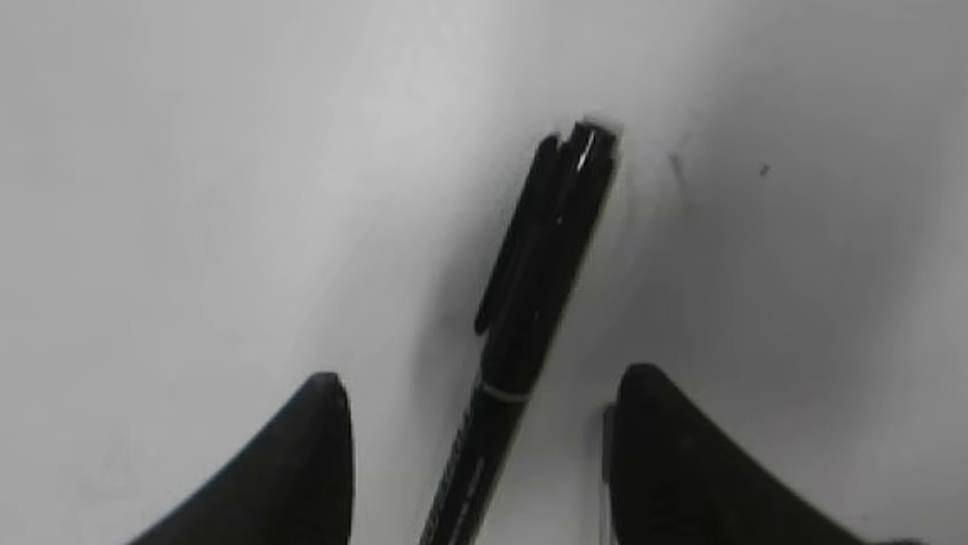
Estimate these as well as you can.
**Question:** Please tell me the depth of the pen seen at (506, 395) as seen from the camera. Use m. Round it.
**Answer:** 0.14 meters

